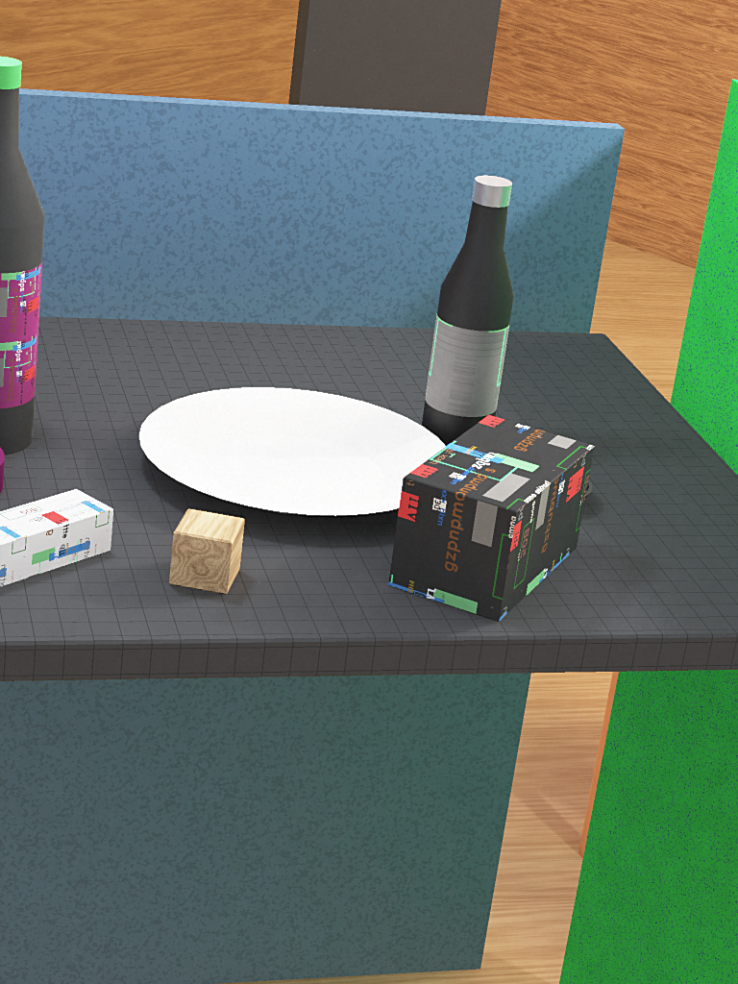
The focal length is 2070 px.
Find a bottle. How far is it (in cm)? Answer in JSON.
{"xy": [472, 320], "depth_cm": 166.1}
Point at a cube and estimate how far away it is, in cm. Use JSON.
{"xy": [207, 551], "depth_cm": 143.1}
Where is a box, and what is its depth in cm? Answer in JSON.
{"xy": [490, 516], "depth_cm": 142.9}
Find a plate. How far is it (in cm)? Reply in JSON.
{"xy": [287, 450], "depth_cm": 167.9}
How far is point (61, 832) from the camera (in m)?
2.230
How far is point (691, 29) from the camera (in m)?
4.998
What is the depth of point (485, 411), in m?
1.700
